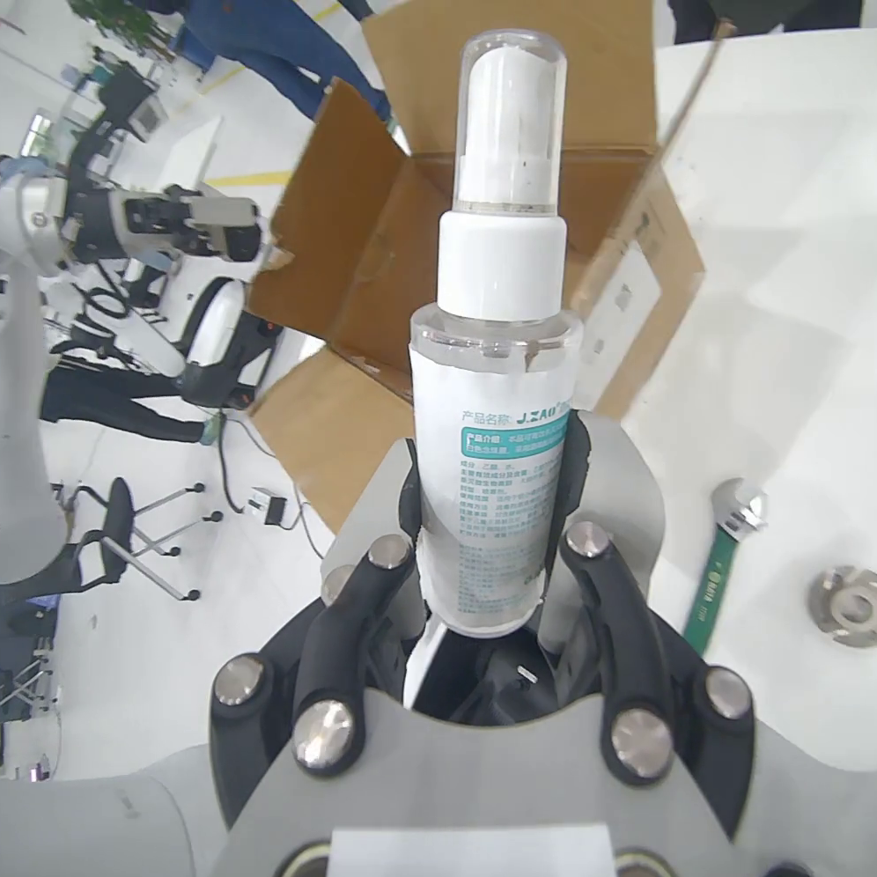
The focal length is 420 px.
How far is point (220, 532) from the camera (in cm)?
222.5
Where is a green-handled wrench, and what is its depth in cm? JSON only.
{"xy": [737, 502], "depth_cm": 33.8}
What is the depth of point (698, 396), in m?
0.378
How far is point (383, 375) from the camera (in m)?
0.426
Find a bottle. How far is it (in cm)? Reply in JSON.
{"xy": [494, 353], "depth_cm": 8.6}
